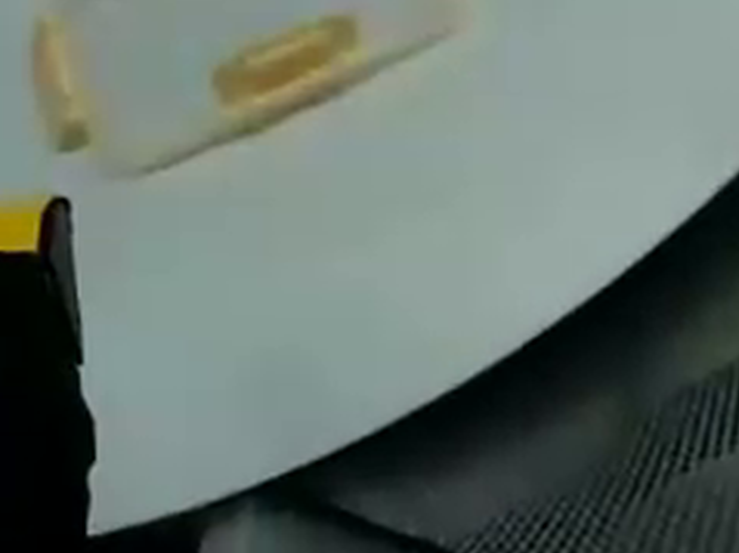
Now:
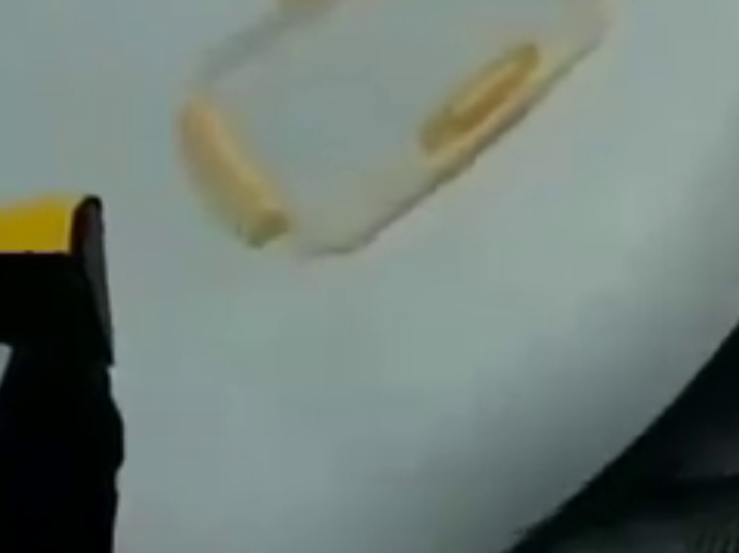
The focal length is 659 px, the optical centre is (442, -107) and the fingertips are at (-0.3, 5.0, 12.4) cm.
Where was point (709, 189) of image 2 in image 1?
[532, 204]
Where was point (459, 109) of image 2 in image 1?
[253, 63]
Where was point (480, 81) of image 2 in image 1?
[283, 42]
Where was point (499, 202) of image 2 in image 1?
[288, 165]
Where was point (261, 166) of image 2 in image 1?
[82, 83]
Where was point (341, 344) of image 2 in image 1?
[103, 257]
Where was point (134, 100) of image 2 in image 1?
[7, 10]
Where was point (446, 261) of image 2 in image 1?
[221, 207]
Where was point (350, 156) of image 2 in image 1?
[166, 91]
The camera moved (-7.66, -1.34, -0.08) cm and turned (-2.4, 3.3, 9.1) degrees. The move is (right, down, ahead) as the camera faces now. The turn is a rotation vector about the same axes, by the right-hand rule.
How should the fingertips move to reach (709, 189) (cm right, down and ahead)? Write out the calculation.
In image 1: (532, 204)
Lens distortion: too large to triangulate
Depth by eye ≈ 22.7 cm
Right of the camera ≈ 10.6 cm
Down from the camera ≈ 11.8 cm
Offset = (right, down, depth) − fingertips = (10.6, 11.8, 22.7) − (-0.3, 5.0, 12.4) = (10.9, 6.8, 10.3) cm
Would closing now pinch that exact spot? no
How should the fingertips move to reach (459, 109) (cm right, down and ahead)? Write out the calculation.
In image 1: (253, 63)
Lens distortion: small
Corrected for the turn = (253, 63) rotated by (2.4, -3.3, -9.1) degrees = (241, 67)
Shift in x = 241 − 459 = -218 px
Pixels from centre = 241 − 442 = -201 px
Depth = (focal length × move right − pixels from centre × move ahead) ÷ shift = (659 × (-7.66) − (-201) × (-0.08)) ÷ (-218) = (-5047.94 − 16.08) ÷ (-218) = -5064.02 ÷ (-218) = 23.2 cm
Right of the camera ≈ 0.6 cm
Down from the camera ≈ 8.0 cm
Offset = (right, down, depth) − fingertips = (0.6, 8.0, 23.2) − (-0.3, 5.0, 12.4) = (0.9, 3.0, 10.8) cm
Would closing now pinch that exact spot? no
